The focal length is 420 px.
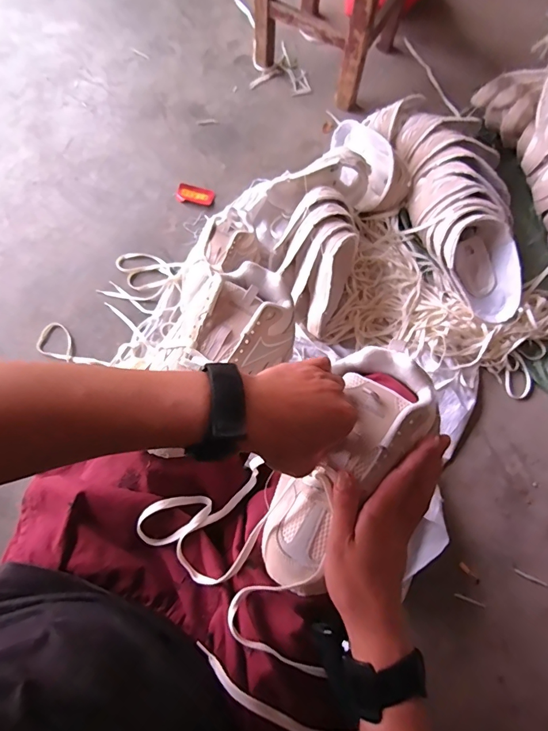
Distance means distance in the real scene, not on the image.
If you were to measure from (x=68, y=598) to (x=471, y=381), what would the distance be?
85.5 cm

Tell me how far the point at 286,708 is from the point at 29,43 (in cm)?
157.8

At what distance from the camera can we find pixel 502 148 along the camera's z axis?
1082mm

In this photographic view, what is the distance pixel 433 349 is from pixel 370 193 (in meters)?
0.429

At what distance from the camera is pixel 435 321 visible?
92.5cm

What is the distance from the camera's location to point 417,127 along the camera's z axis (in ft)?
3.146

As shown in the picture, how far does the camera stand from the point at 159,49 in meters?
1.173

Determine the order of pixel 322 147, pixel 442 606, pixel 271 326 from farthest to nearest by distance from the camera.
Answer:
1. pixel 322 147
2. pixel 442 606
3. pixel 271 326

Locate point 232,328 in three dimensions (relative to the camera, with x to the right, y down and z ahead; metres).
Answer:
(-0.046, -0.040, 0.462)

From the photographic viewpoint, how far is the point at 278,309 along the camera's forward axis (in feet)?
1.527

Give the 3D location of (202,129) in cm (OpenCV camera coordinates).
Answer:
(-18.9, -62.3, 109.9)

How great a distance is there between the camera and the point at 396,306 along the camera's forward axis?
0.968 metres

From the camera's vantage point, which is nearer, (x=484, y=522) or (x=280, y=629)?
(x=280, y=629)

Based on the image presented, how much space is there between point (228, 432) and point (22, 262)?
0.928 meters

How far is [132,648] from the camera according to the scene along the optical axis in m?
0.335

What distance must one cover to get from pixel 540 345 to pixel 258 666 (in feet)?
3.032

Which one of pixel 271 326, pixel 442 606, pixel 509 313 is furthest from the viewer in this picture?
pixel 509 313

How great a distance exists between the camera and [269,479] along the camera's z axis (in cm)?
45.5

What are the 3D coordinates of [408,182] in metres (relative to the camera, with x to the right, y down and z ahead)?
(0.315, -0.429, 0.976)

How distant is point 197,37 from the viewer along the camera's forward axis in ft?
3.927

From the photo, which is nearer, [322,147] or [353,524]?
[353,524]

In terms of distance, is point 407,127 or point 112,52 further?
point 112,52

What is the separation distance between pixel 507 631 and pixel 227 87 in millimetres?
1442
